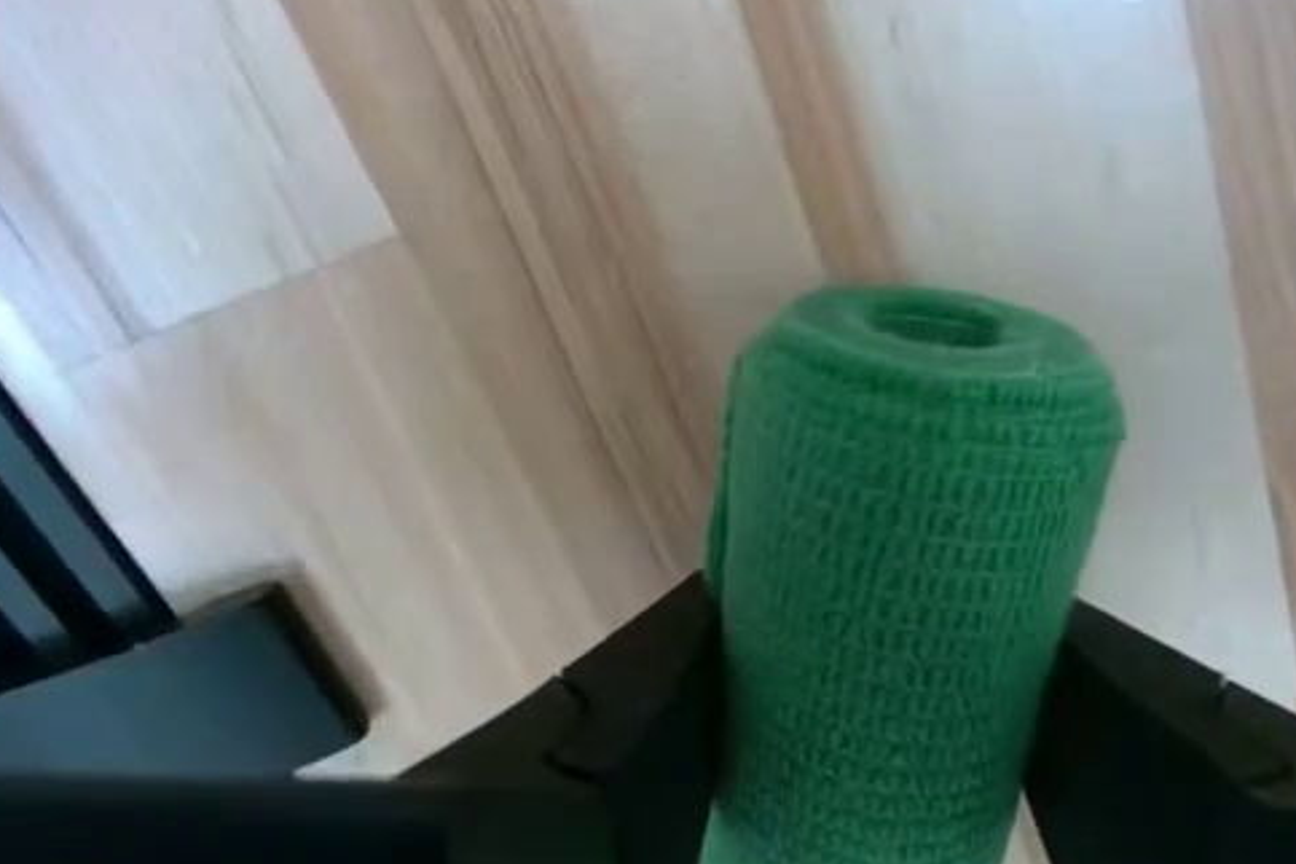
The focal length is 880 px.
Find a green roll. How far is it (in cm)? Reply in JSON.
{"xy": [913, 586], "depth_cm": 7.5}
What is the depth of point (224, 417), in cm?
10.8
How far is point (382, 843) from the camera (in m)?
0.035
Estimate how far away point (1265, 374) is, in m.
0.104
